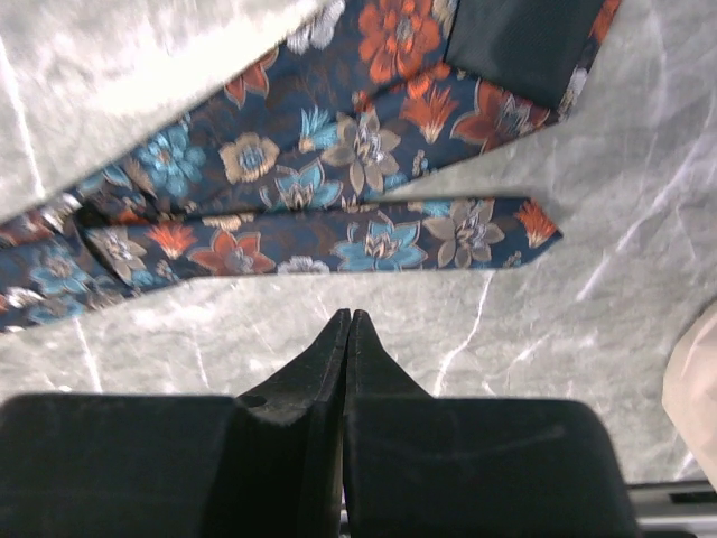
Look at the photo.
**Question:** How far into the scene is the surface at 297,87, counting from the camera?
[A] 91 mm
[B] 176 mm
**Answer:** B

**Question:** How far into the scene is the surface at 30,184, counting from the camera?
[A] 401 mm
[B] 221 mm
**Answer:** B

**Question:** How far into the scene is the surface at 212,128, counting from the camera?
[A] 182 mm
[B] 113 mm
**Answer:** A

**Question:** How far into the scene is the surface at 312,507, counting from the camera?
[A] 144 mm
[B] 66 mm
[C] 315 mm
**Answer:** B

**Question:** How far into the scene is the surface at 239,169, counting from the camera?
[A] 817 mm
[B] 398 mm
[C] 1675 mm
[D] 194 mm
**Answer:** D

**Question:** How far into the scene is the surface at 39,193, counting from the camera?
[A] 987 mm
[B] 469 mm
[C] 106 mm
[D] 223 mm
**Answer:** D

